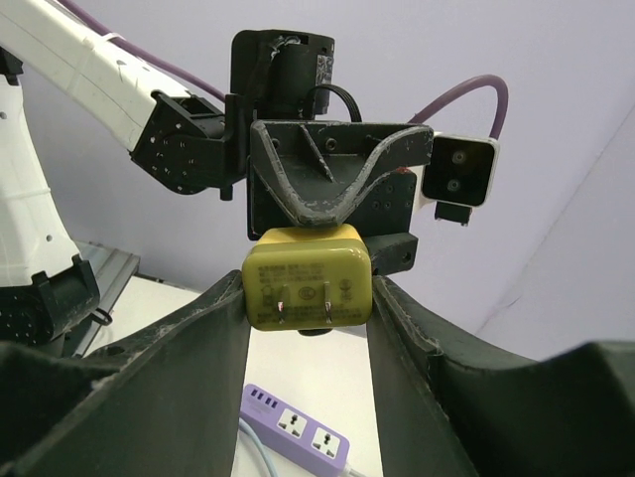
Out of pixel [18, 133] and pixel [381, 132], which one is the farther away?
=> Pixel [18, 133]
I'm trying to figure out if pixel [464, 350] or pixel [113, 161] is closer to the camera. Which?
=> Pixel [464, 350]
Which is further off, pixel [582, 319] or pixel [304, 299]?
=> Pixel [582, 319]
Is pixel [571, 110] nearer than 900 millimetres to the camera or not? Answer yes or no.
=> Yes
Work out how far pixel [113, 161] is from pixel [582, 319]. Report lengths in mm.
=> About 842 millimetres
